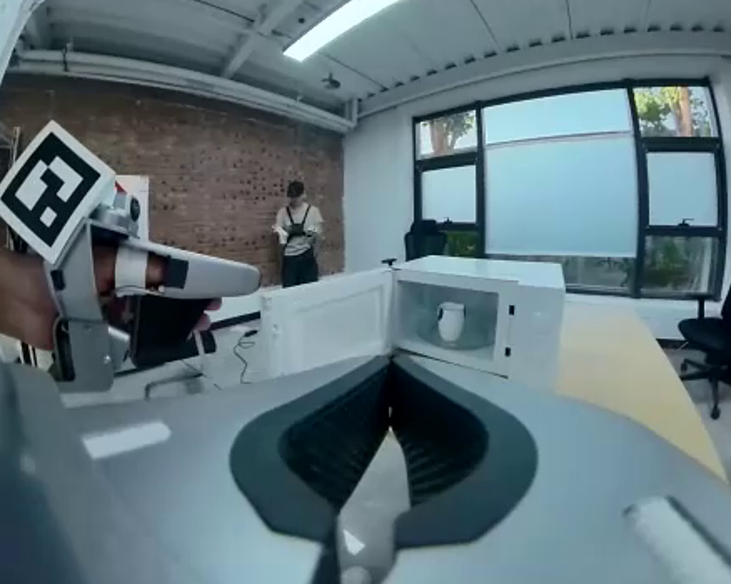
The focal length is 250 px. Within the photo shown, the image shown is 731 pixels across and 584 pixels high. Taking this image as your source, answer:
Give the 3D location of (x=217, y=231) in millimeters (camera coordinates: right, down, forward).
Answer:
(-1621, -601, 2528)

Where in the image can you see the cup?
[449, 319]

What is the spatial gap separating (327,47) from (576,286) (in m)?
3.222

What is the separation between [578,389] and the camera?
0.520 meters

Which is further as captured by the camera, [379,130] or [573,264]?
[379,130]

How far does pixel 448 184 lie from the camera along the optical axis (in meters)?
2.683

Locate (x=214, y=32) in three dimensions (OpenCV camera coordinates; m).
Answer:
(-1.405, -2.089, 1.297)

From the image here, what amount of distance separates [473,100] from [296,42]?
1.838 metres

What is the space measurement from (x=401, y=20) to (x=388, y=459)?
2.402 m

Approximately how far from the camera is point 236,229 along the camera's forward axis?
264.3cm

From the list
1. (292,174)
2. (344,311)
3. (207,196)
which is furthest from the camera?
(292,174)

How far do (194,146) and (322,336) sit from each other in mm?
2732

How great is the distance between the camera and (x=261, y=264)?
9.646 ft

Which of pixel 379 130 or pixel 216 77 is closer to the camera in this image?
pixel 216 77

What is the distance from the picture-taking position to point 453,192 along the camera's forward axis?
8.747 feet

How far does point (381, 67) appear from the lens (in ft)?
5.972

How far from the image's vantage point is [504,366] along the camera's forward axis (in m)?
0.508

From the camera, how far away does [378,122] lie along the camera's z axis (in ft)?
9.546
